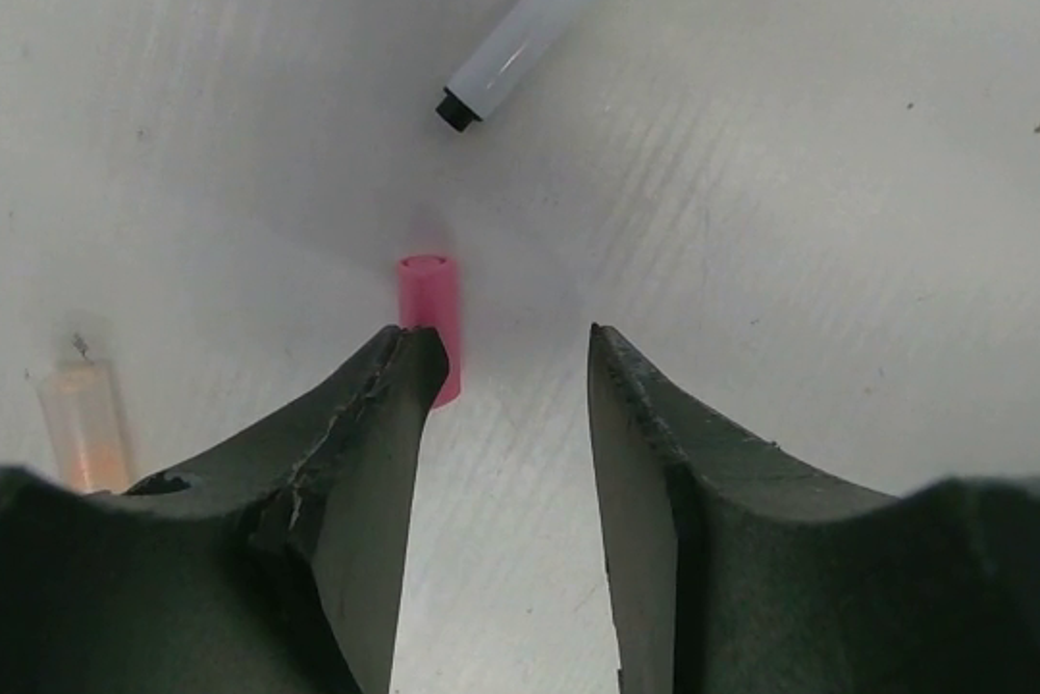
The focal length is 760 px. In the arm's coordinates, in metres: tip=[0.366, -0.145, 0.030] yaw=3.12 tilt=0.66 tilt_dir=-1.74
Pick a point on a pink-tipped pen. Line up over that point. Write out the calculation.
Pink-tipped pen: at (428, 274)
Going straight down, the gripper lands at: (498, 322)
Error right in the picture ≈ -0.015 m
Error up in the picture ≈ 0.012 m
Picture right, in the arm's axes = (cos(yaw), sin(yaw)) = (cos(3.12), sin(3.12)) = (-1.000, 0.022)
Picture up, in the arm's axes = (-sin(yaw), cos(yaw)) = (-0.022, -1.000)
Move = error right × picture right + error up × picture up = -0.015 × (-1.000, 0.022) + 0.012 × (-0.022, -1.000) = (0.015, -0.012) m
New position = tip + move = (0.366, -0.145) + (0.015, -0.012) = (0.381, -0.157) m
Length of the move = √(0.015² + (-0.012)²) = 0.019 m
Lined up to begin with (within 0.02 m)? 0.019 < 0.02, so yes
